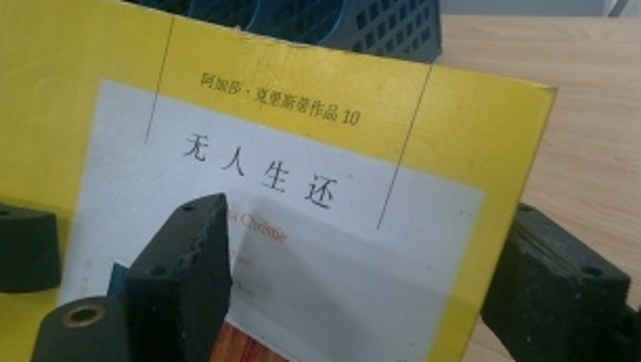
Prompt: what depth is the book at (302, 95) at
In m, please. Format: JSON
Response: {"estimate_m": 0.093}

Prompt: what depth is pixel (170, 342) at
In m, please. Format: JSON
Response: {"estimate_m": 0.070}

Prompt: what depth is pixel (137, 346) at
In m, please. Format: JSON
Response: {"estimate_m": 0.069}

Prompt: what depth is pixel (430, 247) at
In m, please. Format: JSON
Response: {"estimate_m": 0.082}

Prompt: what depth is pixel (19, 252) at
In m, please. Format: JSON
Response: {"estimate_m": 0.128}

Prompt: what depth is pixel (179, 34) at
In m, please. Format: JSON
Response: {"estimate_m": 0.126}

